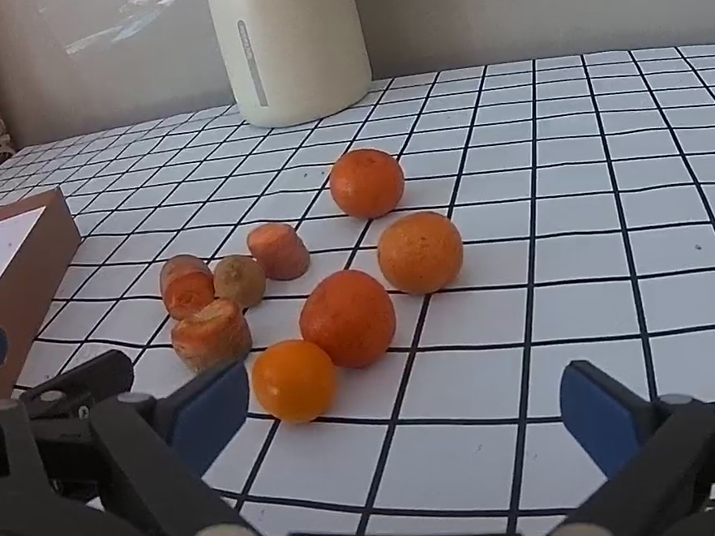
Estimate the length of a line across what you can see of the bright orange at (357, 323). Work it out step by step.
True span: about 3.7 cm
Edges: (313, 288), (387, 347)
Span in pixels = sqrt((387 - 313)^2 + (347 - 288)^2) = 95 px
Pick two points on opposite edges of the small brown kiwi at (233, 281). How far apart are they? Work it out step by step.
True span: about 2.6 cm
Edges: (214, 281), (266, 281)
Span in pixels = 266 - 214 = 52 px
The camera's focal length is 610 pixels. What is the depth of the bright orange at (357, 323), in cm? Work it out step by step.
Distance = focal length * true span / span in pixels = 610 * 3.7 / 95 = 23.8 cm
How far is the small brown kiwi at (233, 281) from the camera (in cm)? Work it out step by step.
Distance = focal length * true span / span in pixels = 610 * 2.6 / 52 = 30.5 cm
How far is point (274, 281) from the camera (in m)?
0.315
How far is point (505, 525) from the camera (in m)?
0.166
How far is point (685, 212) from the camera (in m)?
0.291
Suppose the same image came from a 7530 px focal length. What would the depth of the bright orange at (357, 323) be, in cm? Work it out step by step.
Distance = focal length * true span / span in pixels = 7530 * 3.7 / 95 = 293.3 cm
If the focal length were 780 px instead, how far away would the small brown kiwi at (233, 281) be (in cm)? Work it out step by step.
Distance = focal length * true span / span in pixels = 780 * 2.6 / 52 = 39.0 cm
